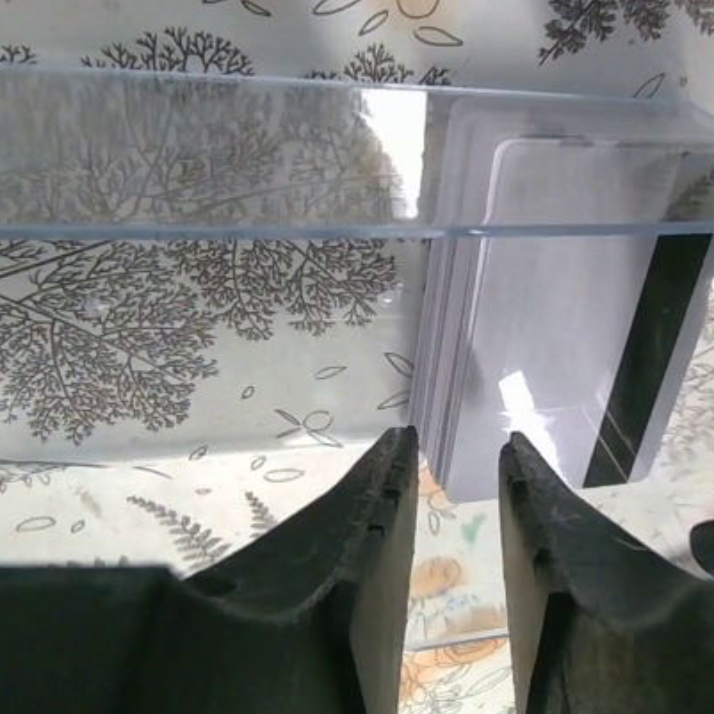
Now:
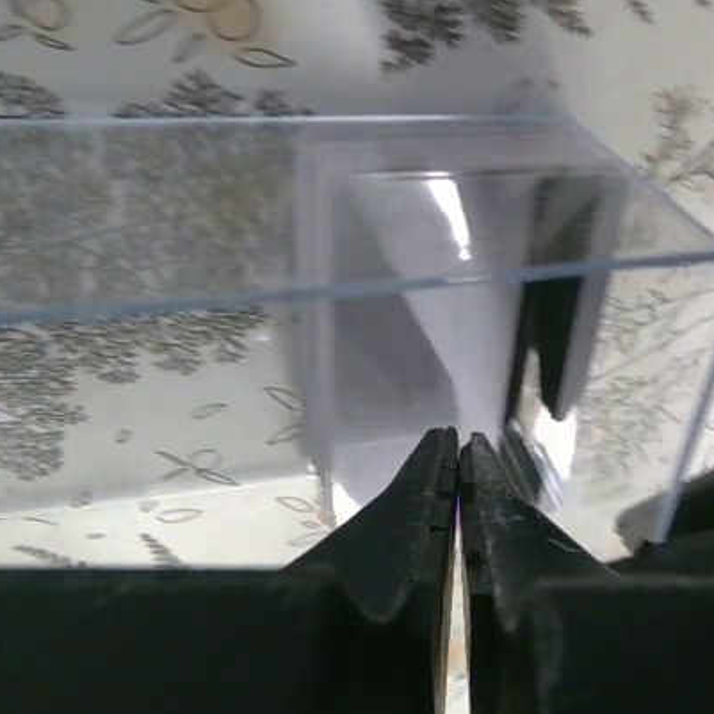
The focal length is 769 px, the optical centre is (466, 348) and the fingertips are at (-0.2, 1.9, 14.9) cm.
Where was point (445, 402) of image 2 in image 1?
[562, 366]
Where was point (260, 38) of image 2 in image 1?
[438, 18]
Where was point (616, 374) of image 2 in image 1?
[698, 361]
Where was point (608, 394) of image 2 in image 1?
[687, 380]
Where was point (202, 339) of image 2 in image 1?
[336, 301]
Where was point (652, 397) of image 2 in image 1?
out of view
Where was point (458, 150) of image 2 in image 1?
[603, 125]
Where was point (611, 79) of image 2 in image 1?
out of view
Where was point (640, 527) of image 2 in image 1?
out of view
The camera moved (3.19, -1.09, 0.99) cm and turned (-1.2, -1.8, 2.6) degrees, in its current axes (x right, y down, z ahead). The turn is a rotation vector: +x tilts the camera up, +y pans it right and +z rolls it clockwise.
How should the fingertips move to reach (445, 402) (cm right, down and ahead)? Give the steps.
In image 1: (562, 366)
Lens distortion: small
Corrected for the turn = (562, 366) rotated by (1.2, 1.8, -2.6) degrees = (587, 345)
Parallax in x = 587 - 445 = 142 px
Pixels from centre = 587 - 466 = 121 px
Depth = (focal length * move right - pixels from centre * move ahead) / parallax = (769 * 3.19 - 121 * 0.99) / 142 = (2453.11 - 119.79) / 142 = 2333.32 / 142 = 16.4 cm
Right of the camera = (x - centre x) * depth / focal length = (445 - 466) * 16.4 / 769 = -0.4 cm
Down from the camera = (y - centre y) * depth / focal length = (402 - 348) * 16.4 / 769 = 1.2 cm
Offset = (right, down, depth) - fingertips = (-0.4, 1.2, 16.4) - (-0.2, 1.9, 14.9) = (-0.2, -0.7, 1.5) cm
If I closed now, would that point be between the fingertips? maybe
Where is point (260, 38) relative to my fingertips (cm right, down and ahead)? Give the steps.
In image 1: (438, 18)
Lens distortion: small
Corrected for the turn = (438, 18) rotated by (1.2, 1.8, -2.6) degrees = (447, 0)
Parallax in x = 447 - 260 = 187 px
Pixels from centre = 447 - 466 = -19 px
Depth = (focal length * move right - pixels from centre * move ahead) / parallax = (769 * 3.19 - (-19) * 0.99) / 187 = (2453.11 - (-18.81)) / 187 = 2471.92 / 187 = 13.2 cm
Right of the camera = (x - centre x) * depth / focal length = (260 - 466) * 13.2 / 769 = -3.5 cm
Down from the camera = (y - centre y) * depth / focal length = (38 - 348) * 13.2 / 769 = -5.3 cm
Offset = (right, down, depth) - fingertips = (-3.5, -5.3, 13.2) - (-0.2, 1.9, 14.9) = (-3.3, -7.2, -1.7) cm
If I closed now, would that point be between the fingertips? no
